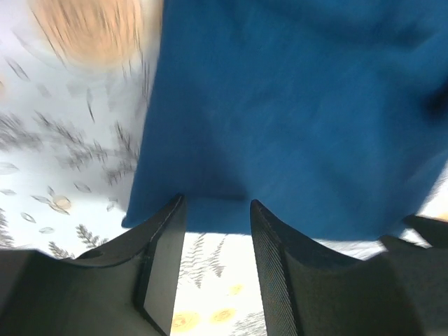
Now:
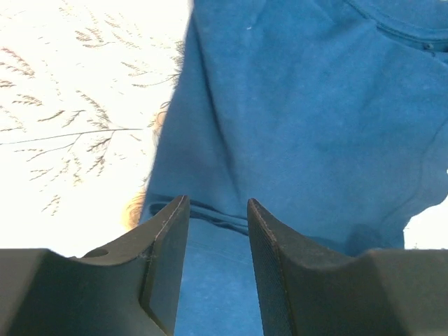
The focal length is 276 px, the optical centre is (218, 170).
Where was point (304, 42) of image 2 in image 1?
out of view
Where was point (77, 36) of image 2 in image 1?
out of view
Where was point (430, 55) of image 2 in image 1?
out of view
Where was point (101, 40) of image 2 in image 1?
out of view
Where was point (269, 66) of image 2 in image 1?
out of view
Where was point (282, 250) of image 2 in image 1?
on the gripper
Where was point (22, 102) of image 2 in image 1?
out of view
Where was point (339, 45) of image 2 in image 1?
out of view
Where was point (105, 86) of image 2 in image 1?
out of view
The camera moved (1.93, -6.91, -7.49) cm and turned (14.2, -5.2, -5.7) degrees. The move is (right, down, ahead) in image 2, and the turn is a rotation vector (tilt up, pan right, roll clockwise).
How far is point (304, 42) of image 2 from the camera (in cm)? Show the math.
Match in image 1: out of view, so can't triangulate
Depth ≈ 17.7 cm
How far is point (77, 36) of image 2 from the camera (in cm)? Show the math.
Match in image 1: out of view, so can't triangulate
Depth ≈ 15.3 cm
